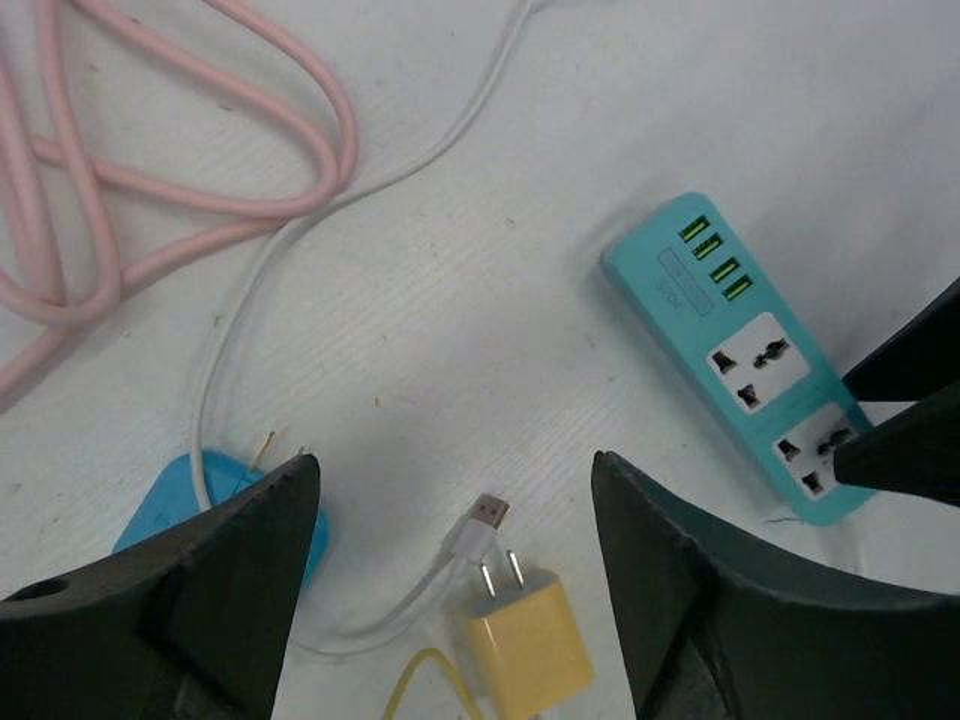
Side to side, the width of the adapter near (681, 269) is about 5.7 centimeters.
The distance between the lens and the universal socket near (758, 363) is 26.0 centimeters.
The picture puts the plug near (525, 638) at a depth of 21.8 centimeters.
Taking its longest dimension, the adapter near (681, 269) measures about 15.7 centimeters.
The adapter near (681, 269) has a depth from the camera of 25.4 centimeters.
